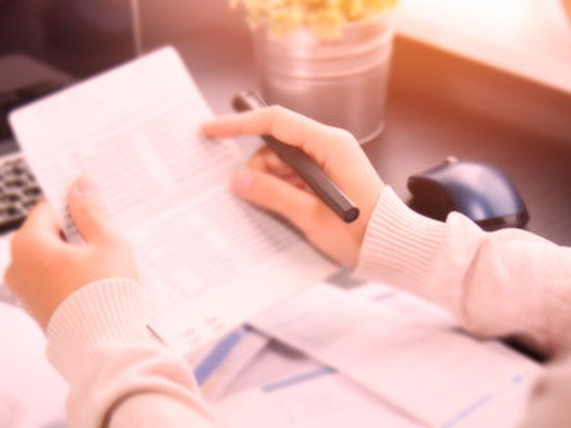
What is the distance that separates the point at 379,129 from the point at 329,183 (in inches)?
3.4

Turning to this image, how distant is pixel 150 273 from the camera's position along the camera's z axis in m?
0.63

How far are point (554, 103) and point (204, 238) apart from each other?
355 millimetres

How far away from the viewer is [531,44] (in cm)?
61

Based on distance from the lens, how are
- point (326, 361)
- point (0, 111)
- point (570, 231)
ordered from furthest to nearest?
point (0, 111) → point (326, 361) → point (570, 231)

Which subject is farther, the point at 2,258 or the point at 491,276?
the point at 2,258

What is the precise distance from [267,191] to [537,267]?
0.25 meters

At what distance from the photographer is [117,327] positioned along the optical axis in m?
0.53

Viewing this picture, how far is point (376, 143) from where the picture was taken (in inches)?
22.5

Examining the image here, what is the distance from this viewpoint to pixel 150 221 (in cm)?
66

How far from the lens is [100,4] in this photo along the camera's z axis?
3.41ft

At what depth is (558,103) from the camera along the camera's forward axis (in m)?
0.70

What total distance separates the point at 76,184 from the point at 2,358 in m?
0.19

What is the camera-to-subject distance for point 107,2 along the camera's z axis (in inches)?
41.0

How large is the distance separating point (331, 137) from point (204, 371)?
0.25 metres

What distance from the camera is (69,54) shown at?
3.34ft

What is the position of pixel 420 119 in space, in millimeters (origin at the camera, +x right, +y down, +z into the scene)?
(145, -102, 799)

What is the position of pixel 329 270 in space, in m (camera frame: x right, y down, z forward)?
(0.04, 0.05, 0.66)

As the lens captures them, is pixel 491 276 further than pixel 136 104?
No

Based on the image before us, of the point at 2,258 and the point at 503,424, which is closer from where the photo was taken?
the point at 503,424

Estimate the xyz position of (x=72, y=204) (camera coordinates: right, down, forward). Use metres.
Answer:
(-0.18, -0.01, 0.61)

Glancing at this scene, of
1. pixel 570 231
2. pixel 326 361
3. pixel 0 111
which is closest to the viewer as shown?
pixel 570 231
